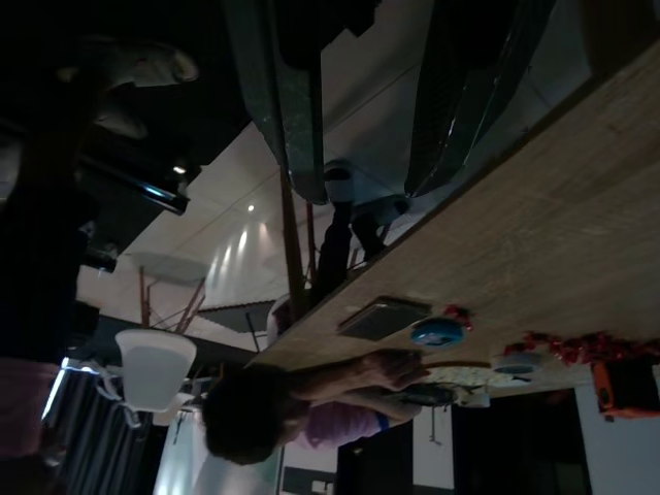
<question>How far away does pixel <136, 47> sit from the point where this was shot?
Options: 56 cm | 20 cm | 94 cm | 33 cm</question>
<answer>94 cm</answer>
<question>i need the depth for pixel <378, 349>
Options: 142 cm | 70 cm | 34 cm | 17 cm</question>
<answer>70 cm</answer>
<question>I want to know how far pixel <269, 101> is from the camera.
Options: 10 cm | 7 cm</question>
<answer>7 cm</answer>
<question>Guess how far pixel <604, 238> is from the lens.
Options: 58 cm | 32 cm</question>
<answer>32 cm</answer>
<question>What margin of depth does pixel <536, 285> have over pixel <595, 175>?
Options: 56 cm | 30 cm | 16 cm</question>
<answer>16 cm</answer>
